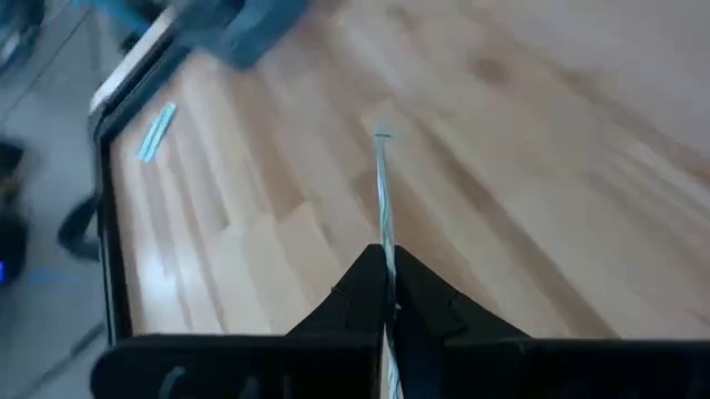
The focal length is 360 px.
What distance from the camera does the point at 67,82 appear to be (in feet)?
10.43

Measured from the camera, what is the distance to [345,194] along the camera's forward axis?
32.9 centimetres

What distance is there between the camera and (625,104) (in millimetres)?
232

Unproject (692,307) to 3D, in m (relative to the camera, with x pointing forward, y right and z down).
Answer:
(0.185, 0.175, 0.055)

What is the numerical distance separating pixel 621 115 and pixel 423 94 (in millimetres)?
149

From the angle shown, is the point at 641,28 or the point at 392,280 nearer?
the point at 392,280

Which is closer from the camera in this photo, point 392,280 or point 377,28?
point 392,280

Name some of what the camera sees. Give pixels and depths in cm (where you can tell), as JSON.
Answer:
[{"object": "desk", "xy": [533, 166], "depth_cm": 25.0}, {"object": "thin flat packet", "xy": [385, 200]}]

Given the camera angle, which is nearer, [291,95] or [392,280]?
[392,280]

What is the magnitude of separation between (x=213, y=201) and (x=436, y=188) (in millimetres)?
276

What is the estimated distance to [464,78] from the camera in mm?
303

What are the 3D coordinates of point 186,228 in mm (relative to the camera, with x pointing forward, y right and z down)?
(438, -209, 32)

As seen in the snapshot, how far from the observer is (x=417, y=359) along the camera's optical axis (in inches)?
2.88

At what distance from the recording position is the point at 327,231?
0.33 metres

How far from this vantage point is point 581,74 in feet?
0.83

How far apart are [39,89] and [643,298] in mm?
4930

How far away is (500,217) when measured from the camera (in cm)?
25.1

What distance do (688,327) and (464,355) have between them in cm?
20.9
